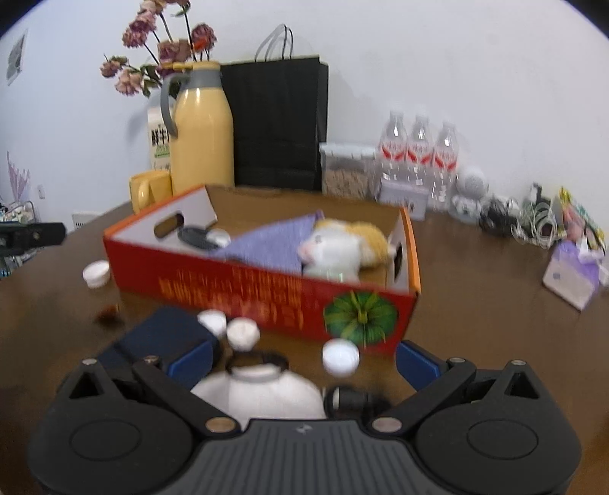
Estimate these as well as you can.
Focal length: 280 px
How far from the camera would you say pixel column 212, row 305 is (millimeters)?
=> 257 mm
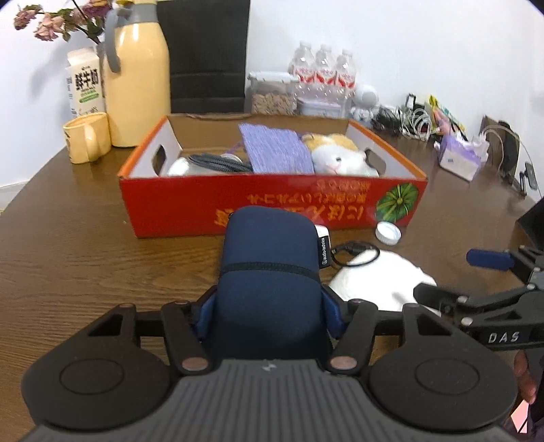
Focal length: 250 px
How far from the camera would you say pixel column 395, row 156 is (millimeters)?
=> 309 mm
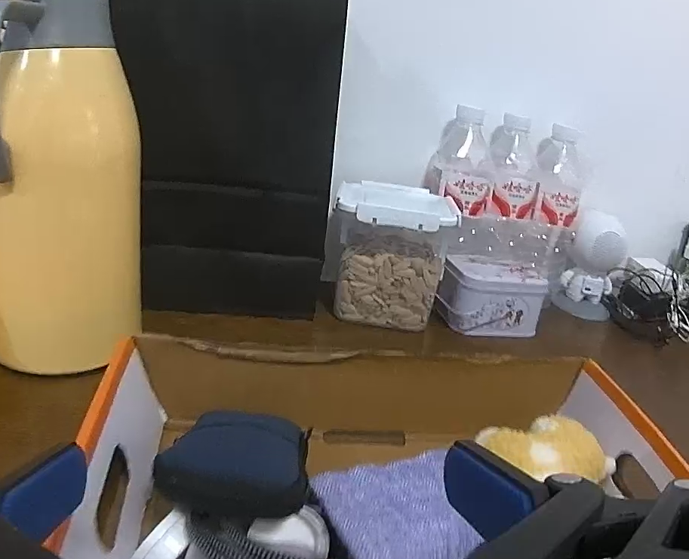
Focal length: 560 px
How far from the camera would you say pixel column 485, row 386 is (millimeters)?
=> 386 mm
